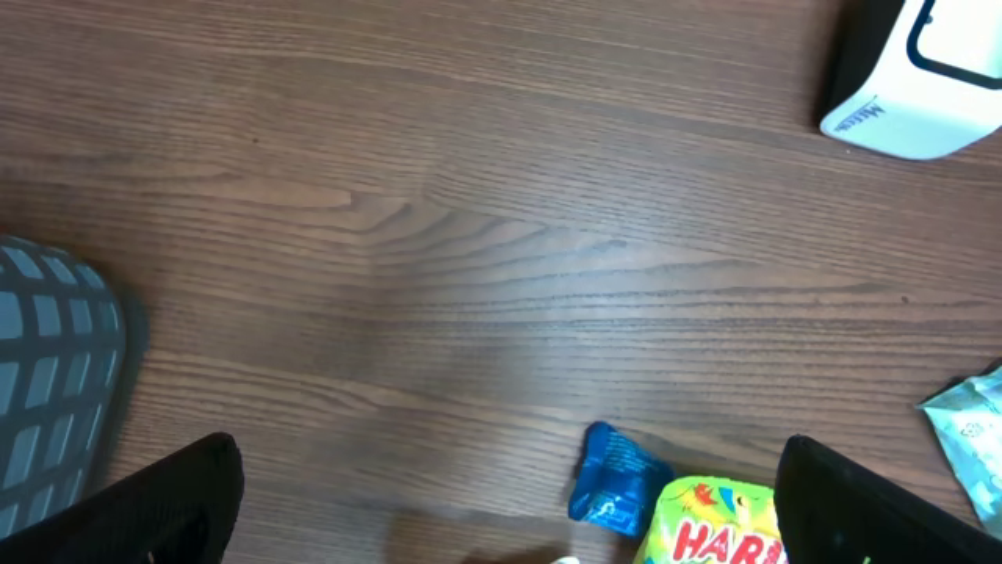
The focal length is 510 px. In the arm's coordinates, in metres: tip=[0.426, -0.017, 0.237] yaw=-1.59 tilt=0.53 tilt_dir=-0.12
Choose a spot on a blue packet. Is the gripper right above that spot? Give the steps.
Blue packet: pixel (623, 477)
Going straight down, the gripper lands at: (478, 361)
Offset right in the picture ≈ 0.089 m
Offset up in the picture ≈ -0.069 m
Picture right, in the arm's axes = (cos(yaw), sin(yaw)) = (cos(-1.59), sin(-1.59)) = (-0.019, -1.000)
Picture up, in the arm's axes = (-sin(yaw), cos(yaw)) = (1.000, -0.019)
Move = offset right × picture right + offset up × picture up = 0.089 × (-0.019, -1.000) + (-0.069) × (1.000, -0.019) = (-0.071, -0.088) m
Target = tip + move = (0.426, -0.017) + (-0.071, -0.088) = (0.355, -0.105) m
Distance to move = √((-0.071)² + (-0.088)²) = 0.113 m
Lined up (within 0.02 m)? 0.113 ≥ 0.02, so no
